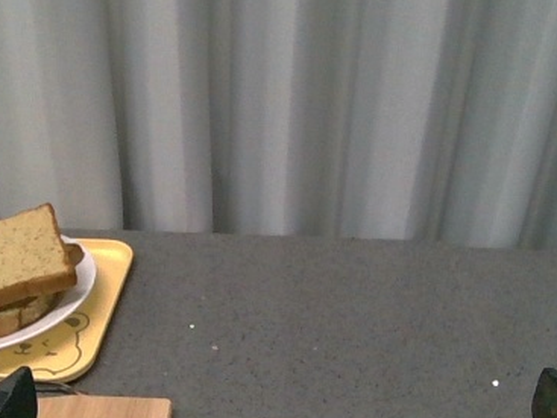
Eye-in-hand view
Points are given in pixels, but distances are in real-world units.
point (369, 324) ↔ point (512, 225) distance: 260 mm
point (369, 324)-point (166, 167) closer to camera: point (369, 324)
point (512, 225) depth value: 736 mm
distance camera to point (46, 394): 469 mm
distance from camera to point (260, 304): 600 mm
